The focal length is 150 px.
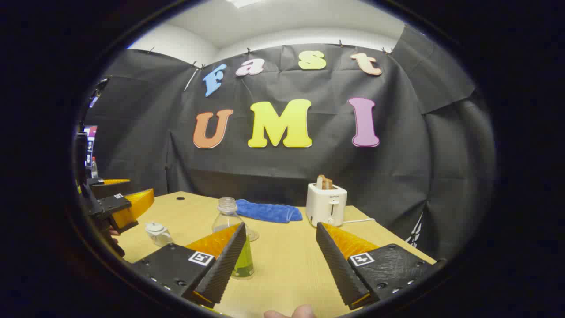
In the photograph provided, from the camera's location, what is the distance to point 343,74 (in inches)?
27.20

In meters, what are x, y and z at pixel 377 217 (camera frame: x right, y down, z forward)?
(0.508, 0.342, 0.593)

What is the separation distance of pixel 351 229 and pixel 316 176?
0.339 m

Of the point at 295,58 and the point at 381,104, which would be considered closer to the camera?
the point at 381,104

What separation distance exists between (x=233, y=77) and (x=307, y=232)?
1248mm

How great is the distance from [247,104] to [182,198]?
2.570 feet

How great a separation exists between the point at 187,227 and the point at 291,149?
2.035 ft

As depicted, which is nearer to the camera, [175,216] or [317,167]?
[175,216]

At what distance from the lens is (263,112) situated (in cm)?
77.4

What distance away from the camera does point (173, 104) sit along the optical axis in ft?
2.948

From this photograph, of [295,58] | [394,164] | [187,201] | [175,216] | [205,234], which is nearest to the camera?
[205,234]

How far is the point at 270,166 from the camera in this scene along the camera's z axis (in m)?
0.727

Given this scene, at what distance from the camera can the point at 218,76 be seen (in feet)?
3.024

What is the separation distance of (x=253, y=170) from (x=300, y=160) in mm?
255

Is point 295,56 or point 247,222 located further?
point 295,56

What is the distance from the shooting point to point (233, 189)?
30.45 inches

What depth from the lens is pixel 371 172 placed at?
24.06 inches

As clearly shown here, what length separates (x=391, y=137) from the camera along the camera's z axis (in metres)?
0.580

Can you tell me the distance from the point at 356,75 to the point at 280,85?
524 mm

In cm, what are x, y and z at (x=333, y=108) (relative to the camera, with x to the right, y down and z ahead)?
(26.3, -32.9, 67.7)

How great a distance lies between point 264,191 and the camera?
0.738 metres

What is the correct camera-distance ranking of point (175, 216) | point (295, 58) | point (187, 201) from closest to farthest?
point (175, 216) → point (187, 201) → point (295, 58)

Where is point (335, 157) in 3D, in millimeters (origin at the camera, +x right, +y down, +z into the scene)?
(247, -31, 653)
